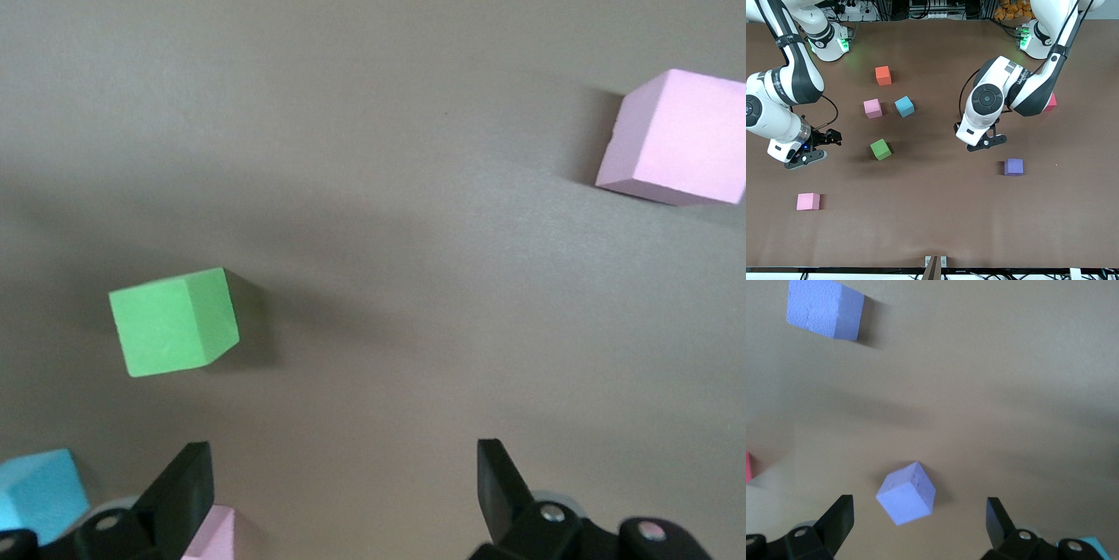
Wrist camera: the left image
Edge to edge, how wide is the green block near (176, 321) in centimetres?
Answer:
That'd be about 8.0 cm.
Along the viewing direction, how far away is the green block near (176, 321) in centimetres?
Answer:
29.5 cm.
